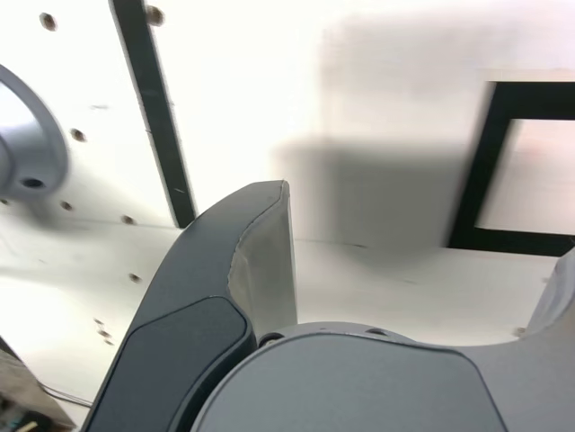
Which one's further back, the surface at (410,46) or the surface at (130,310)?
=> surface at (130,310)
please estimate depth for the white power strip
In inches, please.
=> Not in view.
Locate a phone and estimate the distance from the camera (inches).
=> No phone in view.
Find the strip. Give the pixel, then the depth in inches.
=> (157,117), 8.3 inches
